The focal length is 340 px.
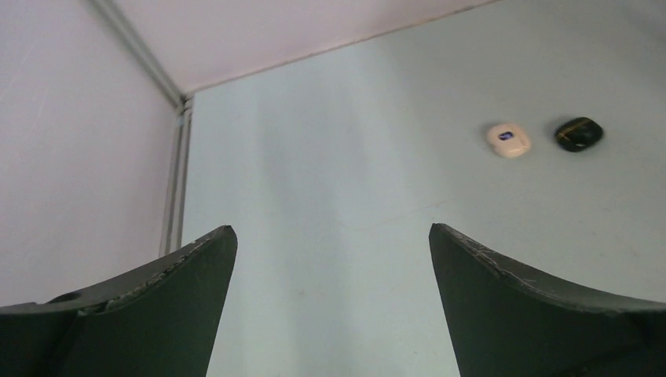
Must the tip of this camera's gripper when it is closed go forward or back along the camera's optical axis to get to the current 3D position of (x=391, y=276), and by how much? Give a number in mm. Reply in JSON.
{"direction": "forward", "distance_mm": 260}

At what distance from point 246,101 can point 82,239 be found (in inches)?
14.08

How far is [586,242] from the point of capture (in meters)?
0.382

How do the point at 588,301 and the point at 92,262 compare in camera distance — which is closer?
the point at 588,301

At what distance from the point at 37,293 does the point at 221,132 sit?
0.355 m

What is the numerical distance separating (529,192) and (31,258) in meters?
0.573

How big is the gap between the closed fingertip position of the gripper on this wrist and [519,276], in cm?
8.0

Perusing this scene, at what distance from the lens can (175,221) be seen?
1.766 feet

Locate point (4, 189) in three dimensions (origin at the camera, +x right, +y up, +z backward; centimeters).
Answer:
(-33.5, -0.1, -34.0)

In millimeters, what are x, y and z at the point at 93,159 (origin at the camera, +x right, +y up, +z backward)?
(-335, 40, -464)

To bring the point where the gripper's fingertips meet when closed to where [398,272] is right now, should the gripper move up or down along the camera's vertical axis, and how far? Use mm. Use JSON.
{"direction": "down", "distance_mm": 82}

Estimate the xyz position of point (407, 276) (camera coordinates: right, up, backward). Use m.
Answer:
(0.086, -0.105, -0.405)

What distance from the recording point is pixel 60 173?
1.335 ft

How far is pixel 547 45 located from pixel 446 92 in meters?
0.194

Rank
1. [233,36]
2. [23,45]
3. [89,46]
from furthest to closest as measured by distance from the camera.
[233,36] > [89,46] > [23,45]

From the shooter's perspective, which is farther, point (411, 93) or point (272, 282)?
point (411, 93)

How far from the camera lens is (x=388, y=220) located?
0.449 m

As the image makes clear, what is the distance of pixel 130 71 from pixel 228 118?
18.9 cm

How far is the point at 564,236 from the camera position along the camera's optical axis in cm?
39.0

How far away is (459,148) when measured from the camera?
0.486 metres

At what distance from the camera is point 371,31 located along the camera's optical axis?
0.683m

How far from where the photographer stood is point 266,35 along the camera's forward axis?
0.654 meters

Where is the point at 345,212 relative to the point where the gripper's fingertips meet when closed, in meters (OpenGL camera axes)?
(0.015, -0.014, -0.320)

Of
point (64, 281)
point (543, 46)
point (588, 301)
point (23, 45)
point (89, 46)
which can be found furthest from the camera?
point (543, 46)

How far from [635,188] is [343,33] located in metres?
0.540

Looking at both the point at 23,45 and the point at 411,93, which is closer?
the point at 23,45

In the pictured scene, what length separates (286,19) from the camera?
0.635m
